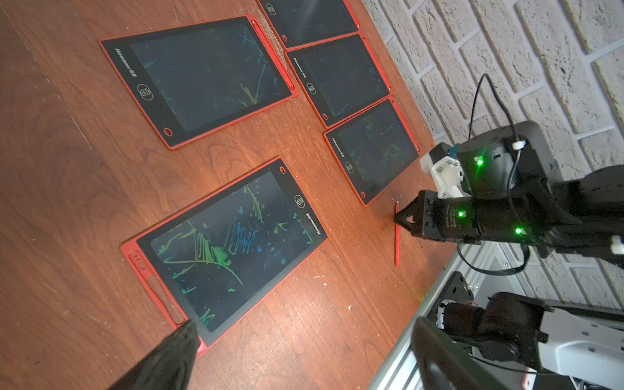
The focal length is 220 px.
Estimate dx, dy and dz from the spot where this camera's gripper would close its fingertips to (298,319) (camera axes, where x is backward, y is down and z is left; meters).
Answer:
(-0.208, 0.104, 0.013)

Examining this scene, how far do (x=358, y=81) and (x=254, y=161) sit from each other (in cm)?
27.6

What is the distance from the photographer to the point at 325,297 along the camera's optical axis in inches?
12.88

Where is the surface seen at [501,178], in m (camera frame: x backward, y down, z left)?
(-0.239, -0.023, -0.213)

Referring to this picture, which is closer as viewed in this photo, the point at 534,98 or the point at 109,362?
the point at 109,362

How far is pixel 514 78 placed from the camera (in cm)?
40.2

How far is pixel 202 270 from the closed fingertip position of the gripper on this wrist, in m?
0.211

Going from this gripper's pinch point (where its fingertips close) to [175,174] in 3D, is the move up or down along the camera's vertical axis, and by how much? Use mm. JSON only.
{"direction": "up", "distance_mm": 81}

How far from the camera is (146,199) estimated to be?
25.2cm

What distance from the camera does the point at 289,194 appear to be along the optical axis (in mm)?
330

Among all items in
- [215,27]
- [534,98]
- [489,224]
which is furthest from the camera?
[534,98]

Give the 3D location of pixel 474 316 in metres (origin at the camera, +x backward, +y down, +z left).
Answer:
(-0.365, 0.181, -0.280)

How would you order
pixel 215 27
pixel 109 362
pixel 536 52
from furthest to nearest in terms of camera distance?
pixel 536 52 > pixel 215 27 > pixel 109 362

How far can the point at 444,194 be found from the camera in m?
0.333

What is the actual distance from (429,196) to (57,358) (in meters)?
0.461

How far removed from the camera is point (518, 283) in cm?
55.6

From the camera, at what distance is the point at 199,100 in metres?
0.297

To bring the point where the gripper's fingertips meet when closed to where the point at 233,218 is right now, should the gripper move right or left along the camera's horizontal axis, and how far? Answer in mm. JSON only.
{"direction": "left", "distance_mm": 98}

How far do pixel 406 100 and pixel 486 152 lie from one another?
0.314 meters

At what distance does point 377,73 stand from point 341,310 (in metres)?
0.446

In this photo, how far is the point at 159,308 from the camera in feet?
0.782

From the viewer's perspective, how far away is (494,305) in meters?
0.338

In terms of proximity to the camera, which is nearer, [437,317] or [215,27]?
[215,27]

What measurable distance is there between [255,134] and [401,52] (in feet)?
1.391

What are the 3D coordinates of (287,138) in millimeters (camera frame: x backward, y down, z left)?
(-347, -93, 31)

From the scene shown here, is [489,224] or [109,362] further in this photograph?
[489,224]

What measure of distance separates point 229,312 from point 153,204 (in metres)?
0.150
